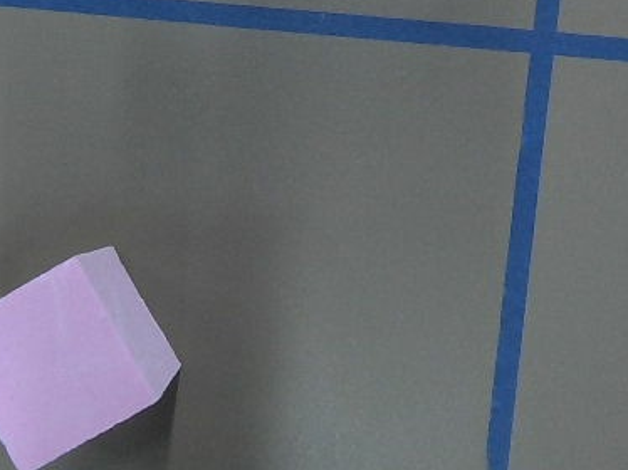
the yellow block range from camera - no yellow block visible
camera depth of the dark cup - can't see any dark cup
lilac block in frame - yes
